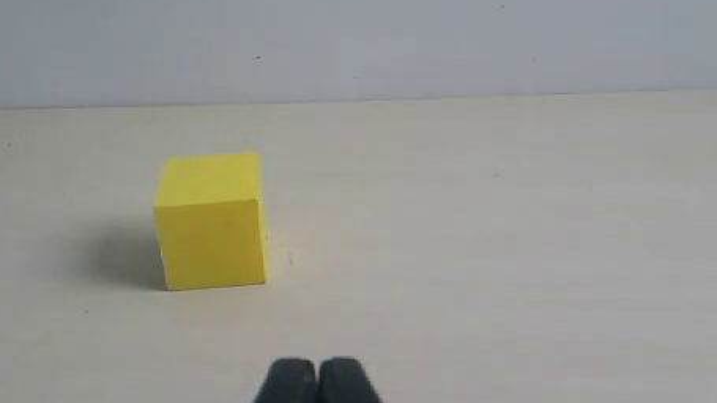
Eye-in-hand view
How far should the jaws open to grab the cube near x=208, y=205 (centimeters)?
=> 6 cm
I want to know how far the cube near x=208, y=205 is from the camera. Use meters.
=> 0.42 m
